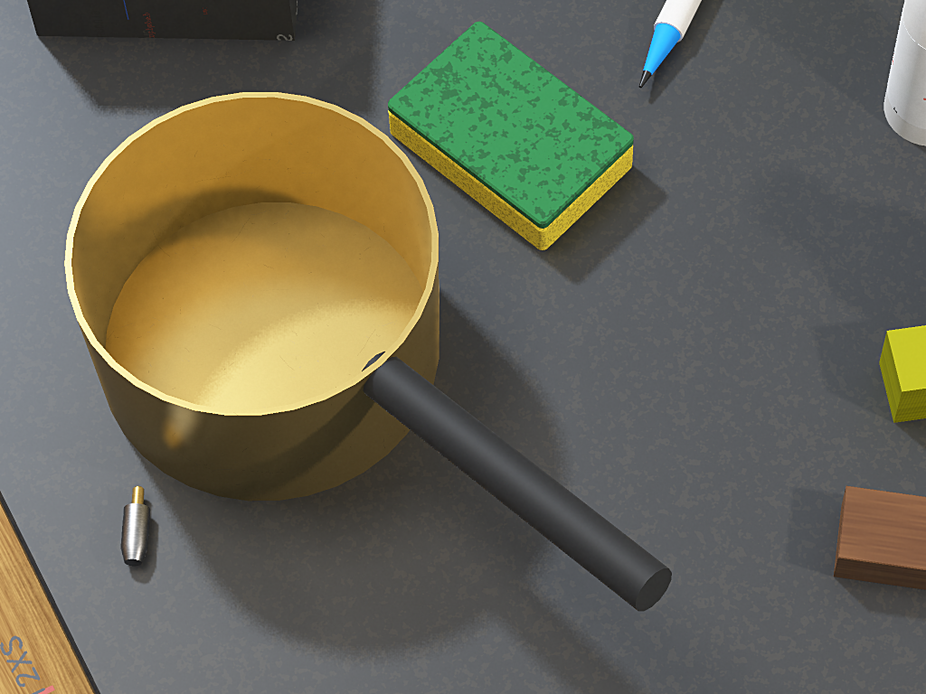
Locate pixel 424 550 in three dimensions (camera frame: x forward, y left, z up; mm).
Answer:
(1272, 18, -95)

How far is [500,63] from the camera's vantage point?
1365mm

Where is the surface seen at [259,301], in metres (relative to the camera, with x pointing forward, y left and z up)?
(1.331, 0.099, 0.022)

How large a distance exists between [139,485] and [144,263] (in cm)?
11.9

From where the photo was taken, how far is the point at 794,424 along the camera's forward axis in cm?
129.8

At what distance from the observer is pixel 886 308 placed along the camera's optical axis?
4.351 feet

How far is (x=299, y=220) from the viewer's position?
4.438 ft

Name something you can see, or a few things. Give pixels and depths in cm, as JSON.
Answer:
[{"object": "pot", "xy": [288, 308], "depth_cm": 132.9}]

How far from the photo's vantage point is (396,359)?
1.216 meters

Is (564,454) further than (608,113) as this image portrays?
No

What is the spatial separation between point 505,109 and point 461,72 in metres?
0.031

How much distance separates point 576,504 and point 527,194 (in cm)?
22.4

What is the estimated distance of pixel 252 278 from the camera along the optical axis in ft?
4.388

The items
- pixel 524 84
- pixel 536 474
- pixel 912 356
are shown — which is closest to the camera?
pixel 536 474

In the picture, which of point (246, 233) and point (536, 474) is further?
point (246, 233)

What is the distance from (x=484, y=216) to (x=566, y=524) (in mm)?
252

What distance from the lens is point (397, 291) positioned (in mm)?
1332

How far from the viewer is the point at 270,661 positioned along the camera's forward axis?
49.12 inches
